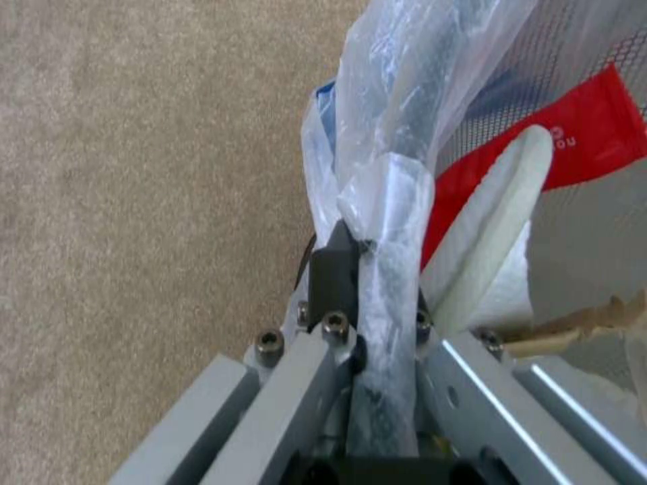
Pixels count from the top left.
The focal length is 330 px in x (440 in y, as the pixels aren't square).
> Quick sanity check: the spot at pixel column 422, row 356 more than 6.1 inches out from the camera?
no
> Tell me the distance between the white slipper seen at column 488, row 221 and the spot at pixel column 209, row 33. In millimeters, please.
~431 millimeters
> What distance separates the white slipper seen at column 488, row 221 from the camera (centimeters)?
~13.2 centimeters
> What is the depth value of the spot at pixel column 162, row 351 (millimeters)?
~372 millimeters
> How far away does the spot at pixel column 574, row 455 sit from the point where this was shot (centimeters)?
~6.2 centimeters
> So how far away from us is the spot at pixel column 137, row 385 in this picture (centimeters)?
~36.0 centimeters
